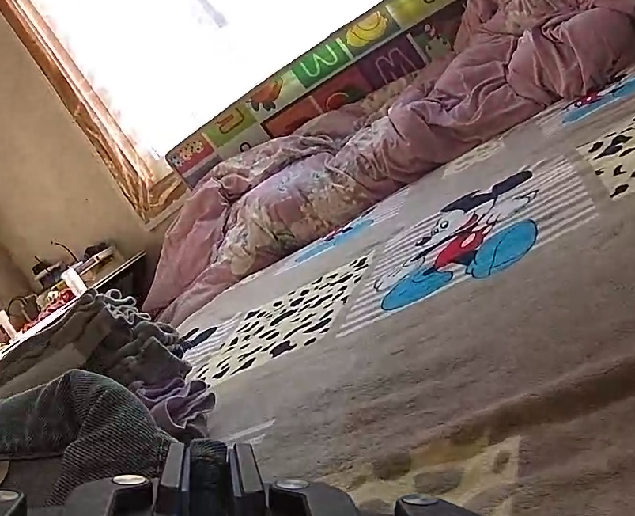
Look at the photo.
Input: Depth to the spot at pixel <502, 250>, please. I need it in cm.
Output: 56.3 centimetres
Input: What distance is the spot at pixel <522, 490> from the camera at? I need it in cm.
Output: 25.0 centimetres
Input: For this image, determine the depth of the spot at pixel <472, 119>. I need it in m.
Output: 1.225 metres
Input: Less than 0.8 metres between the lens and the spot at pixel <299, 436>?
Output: Yes
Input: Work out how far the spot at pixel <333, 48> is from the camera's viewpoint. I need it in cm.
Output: 161.2 centimetres
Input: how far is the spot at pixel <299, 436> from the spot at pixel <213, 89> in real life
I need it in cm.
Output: 160.3 centimetres
